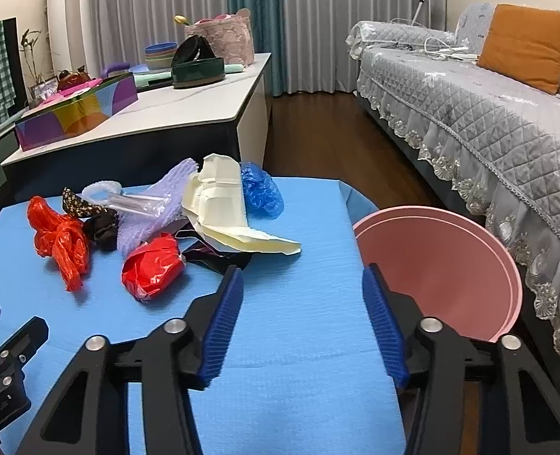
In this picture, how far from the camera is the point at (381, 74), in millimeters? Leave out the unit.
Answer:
1097
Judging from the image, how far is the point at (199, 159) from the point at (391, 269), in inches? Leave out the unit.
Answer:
13.9
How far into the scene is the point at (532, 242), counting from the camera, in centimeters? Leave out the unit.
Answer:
37.9
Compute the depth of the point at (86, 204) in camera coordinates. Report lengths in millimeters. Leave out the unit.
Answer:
315
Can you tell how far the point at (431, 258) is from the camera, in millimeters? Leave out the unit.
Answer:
416
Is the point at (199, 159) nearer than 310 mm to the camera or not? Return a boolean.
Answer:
False
